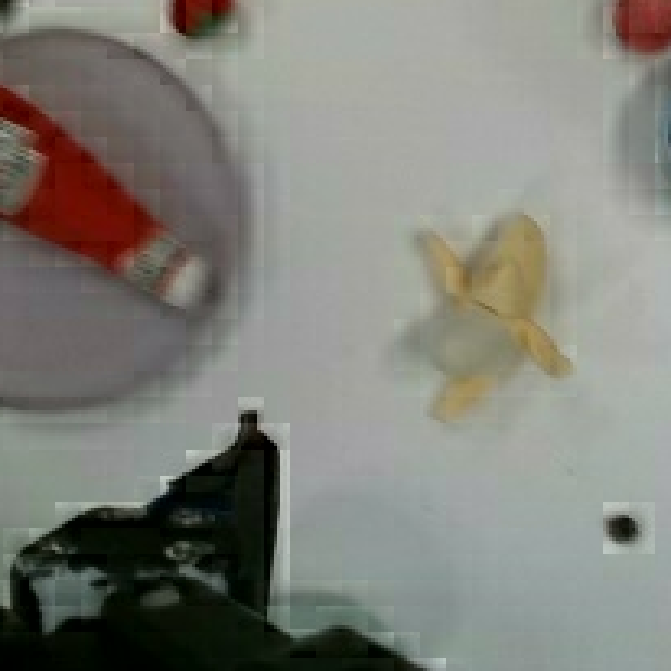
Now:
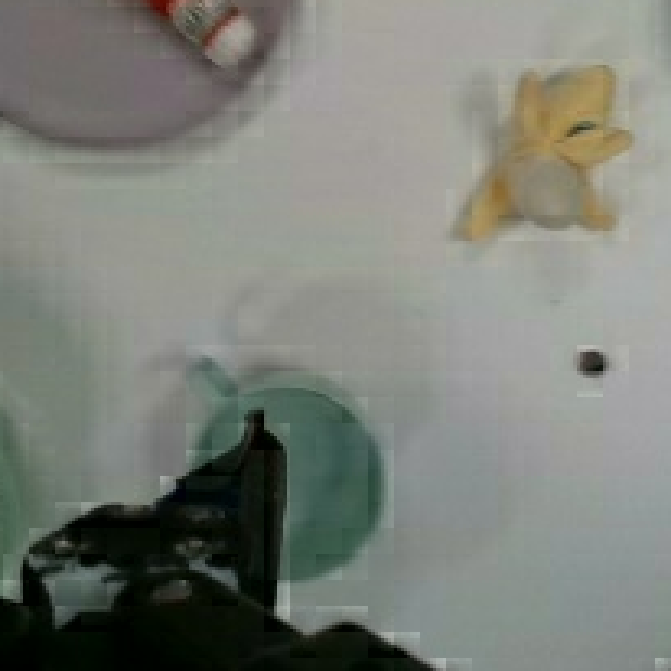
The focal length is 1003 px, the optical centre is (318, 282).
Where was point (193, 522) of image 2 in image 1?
on the gripper
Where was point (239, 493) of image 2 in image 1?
on the gripper
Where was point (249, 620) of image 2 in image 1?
on the gripper
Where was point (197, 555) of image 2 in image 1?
on the gripper
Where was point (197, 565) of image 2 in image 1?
on the gripper
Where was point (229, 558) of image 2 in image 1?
on the gripper
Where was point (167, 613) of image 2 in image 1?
on the gripper
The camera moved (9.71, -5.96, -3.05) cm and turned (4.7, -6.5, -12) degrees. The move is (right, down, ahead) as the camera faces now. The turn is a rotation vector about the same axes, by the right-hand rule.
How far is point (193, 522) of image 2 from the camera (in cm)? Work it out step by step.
In image 1: it moves with the camera, so can't triangulate
Depth ~ 11.7 cm
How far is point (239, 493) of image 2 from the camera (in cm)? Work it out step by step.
In image 1: it moves with the camera, so can't triangulate
Depth ~ 12.9 cm
